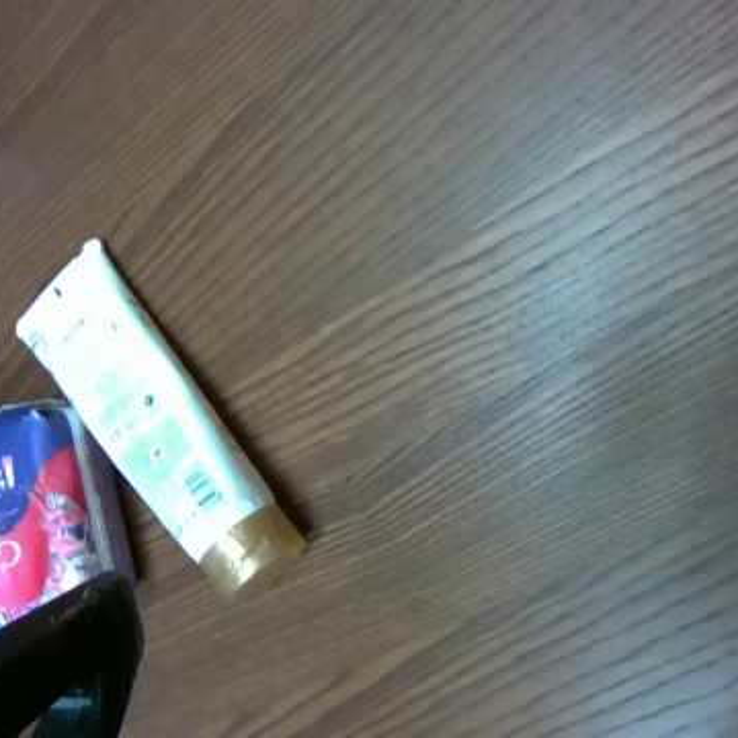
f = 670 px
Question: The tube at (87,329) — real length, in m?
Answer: Around 0.211 m

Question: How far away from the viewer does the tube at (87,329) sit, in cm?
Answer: Around 36.6 cm

